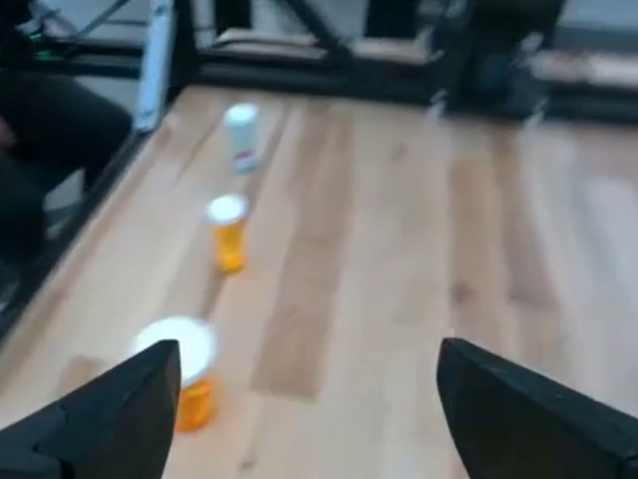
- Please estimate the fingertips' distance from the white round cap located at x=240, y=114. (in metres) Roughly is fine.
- Approximately 0.39 m.
